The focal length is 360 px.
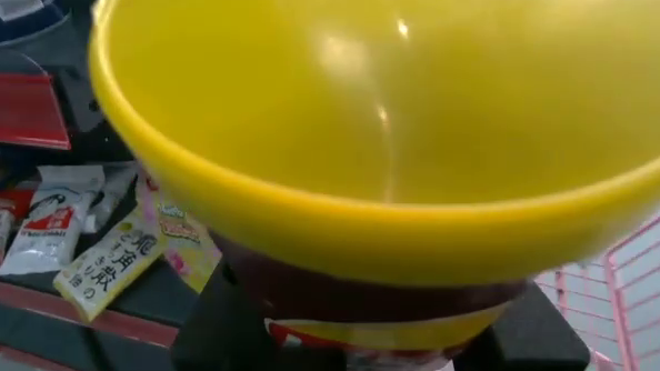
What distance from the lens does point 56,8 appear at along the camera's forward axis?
22.4 centimetres

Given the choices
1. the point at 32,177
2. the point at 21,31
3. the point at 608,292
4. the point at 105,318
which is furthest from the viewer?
the point at 32,177

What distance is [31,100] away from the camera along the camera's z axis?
0.195 metres

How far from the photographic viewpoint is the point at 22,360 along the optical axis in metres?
0.942

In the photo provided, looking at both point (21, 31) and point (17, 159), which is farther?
point (17, 159)

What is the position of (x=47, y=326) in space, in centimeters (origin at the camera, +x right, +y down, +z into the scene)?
(-77.7, 38.7, 99.5)

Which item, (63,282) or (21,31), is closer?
(21,31)

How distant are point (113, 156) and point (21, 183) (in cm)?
19.0

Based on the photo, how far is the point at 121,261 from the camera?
590 mm

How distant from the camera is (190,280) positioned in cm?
53.5

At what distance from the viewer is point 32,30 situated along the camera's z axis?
215 millimetres

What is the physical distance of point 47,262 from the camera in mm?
617

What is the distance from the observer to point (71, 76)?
0.195 m

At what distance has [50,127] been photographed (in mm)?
200

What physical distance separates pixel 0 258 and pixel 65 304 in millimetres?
184

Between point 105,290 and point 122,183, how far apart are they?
0.253 m

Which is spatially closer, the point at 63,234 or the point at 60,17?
the point at 60,17

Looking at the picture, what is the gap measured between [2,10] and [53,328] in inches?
42.53

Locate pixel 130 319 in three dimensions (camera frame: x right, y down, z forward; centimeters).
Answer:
(-30.4, 20.4, 55.3)

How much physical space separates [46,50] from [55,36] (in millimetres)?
15

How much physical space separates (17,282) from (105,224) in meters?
0.158

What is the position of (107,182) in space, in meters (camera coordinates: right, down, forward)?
(-0.431, -0.005, 0.704)

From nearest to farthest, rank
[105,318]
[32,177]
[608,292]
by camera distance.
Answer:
1. [608,292]
2. [105,318]
3. [32,177]
